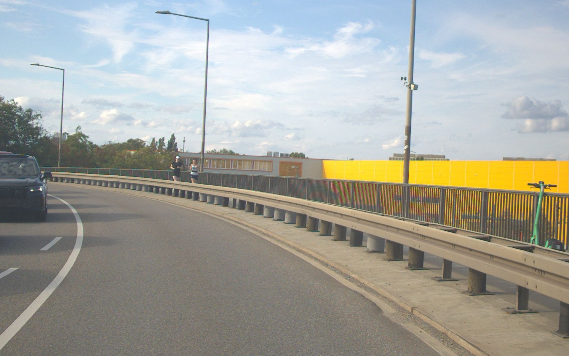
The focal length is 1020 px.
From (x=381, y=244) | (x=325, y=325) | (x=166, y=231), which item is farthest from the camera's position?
(x=166, y=231)

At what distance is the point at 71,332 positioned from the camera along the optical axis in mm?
9073

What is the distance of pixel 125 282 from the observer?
1275 centimetres

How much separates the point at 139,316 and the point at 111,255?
6.58 m

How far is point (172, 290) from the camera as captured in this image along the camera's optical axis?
11961 mm

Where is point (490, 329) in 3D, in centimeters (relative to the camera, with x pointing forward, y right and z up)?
(875, 179, -133)

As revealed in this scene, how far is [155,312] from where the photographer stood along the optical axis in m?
10.3

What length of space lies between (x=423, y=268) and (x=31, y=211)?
1484cm

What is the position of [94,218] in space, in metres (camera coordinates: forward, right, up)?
(26.39, -4.88, -1.15)

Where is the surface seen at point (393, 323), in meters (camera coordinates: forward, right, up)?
(9.47, 1.04, -1.38)

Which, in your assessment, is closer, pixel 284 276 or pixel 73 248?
pixel 284 276

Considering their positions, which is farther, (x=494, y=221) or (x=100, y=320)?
(x=494, y=221)

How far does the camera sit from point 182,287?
40.5 feet

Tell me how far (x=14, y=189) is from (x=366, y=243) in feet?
37.4

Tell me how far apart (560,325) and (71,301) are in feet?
16.7

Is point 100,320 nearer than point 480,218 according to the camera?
Yes

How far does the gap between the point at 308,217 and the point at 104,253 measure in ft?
21.6

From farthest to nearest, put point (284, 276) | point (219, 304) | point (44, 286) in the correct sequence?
1. point (284, 276)
2. point (44, 286)
3. point (219, 304)

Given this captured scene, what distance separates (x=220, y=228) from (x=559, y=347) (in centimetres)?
1580

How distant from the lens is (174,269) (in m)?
14.4

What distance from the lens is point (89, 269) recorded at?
1448 cm

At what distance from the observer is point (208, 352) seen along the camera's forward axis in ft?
26.4

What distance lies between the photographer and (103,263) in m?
15.3
